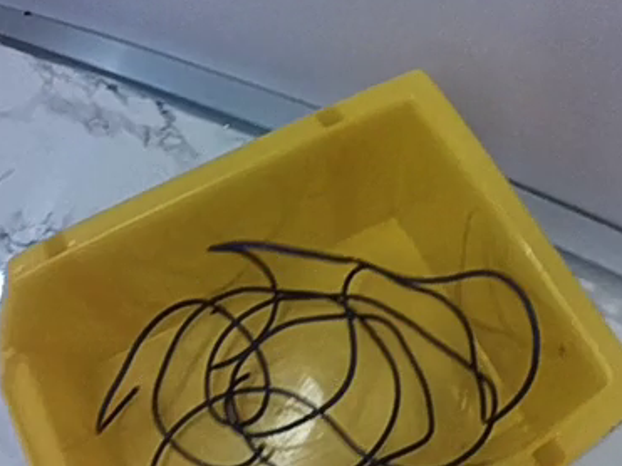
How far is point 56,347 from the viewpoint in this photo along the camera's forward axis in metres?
0.187

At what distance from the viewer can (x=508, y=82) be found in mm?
204

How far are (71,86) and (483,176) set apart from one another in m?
0.225

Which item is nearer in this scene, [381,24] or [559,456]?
[559,456]

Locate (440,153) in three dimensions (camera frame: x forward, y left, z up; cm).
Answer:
(16.6, -3.8, 2.4)

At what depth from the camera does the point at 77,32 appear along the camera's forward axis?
0.299m

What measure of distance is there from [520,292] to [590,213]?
121 millimetres

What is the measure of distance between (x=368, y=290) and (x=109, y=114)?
155mm

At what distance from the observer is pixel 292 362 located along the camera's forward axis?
8.37 inches

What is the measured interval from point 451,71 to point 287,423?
5.79 inches

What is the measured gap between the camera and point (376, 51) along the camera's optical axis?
0.225m

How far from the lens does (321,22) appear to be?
0.224 meters

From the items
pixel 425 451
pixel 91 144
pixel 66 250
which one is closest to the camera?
pixel 66 250

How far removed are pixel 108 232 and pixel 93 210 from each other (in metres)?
0.103

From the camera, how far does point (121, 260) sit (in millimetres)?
167

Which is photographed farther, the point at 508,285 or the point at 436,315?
the point at 436,315

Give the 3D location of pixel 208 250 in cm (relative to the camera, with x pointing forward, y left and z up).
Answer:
(18.5, 3.3, -0.6)

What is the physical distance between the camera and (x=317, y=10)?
219mm

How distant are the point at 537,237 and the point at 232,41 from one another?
176 millimetres

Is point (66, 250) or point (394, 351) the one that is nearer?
point (66, 250)

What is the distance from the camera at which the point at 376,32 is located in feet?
0.705

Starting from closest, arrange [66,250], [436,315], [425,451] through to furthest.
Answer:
[66,250] → [425,451] → [436,315]

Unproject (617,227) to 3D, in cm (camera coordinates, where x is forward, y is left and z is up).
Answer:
(24.5, -14.4, 0.3)
